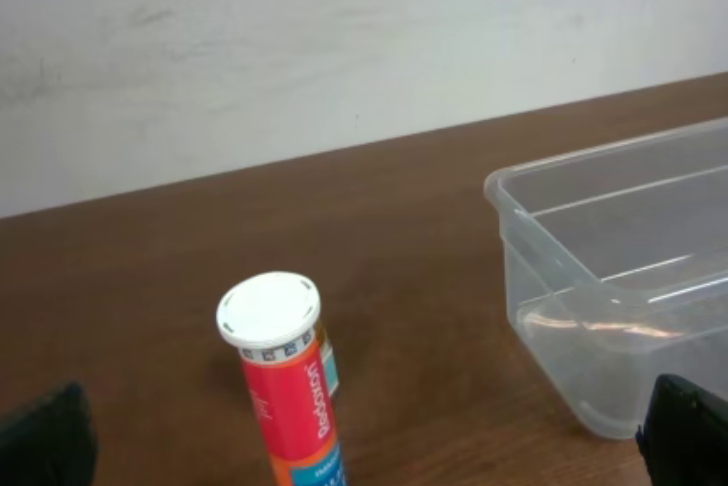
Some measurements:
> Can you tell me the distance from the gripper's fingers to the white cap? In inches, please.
3.7
